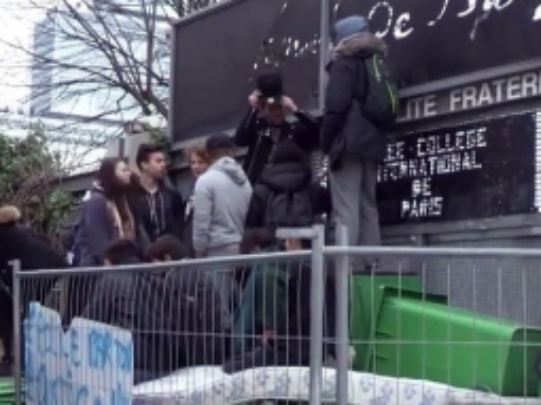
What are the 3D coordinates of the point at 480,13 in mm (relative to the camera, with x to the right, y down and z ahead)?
(1326, -1195, 8624)

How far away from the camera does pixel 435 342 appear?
517 cm

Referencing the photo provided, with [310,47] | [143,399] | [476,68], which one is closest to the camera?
[143,399]

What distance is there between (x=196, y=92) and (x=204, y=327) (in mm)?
6697

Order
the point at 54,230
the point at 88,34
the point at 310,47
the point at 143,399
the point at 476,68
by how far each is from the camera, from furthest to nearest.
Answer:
the point at 88,34 → the point at 54,230 → the point at 310,47 → the point at 476,68 → the point at 143,399

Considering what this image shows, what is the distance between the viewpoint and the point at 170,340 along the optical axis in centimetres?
622

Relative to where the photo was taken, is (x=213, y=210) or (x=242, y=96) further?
(x=242, y=96)

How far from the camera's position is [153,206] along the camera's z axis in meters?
9.72

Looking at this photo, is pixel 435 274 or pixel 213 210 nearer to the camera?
pixel 435 274

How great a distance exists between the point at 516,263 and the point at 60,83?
18587mm

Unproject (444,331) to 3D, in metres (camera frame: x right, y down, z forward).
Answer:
(0.78, 0.59, 6.09)

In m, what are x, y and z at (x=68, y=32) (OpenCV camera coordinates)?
(-3.68, -3.10, 24.27)

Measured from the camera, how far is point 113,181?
909 centimetres

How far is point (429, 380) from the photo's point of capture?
5.20 meters

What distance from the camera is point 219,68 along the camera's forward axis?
12122mm

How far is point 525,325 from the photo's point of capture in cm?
582

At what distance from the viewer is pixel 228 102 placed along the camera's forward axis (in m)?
11.8

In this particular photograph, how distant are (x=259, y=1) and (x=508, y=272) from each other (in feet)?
16.8

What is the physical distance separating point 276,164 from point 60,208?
8045mm

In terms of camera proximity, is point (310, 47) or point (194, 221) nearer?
point (194, 221)

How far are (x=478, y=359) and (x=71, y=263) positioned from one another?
4993 millimetres

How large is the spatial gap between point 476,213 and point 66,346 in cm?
276

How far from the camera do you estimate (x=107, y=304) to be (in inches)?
272
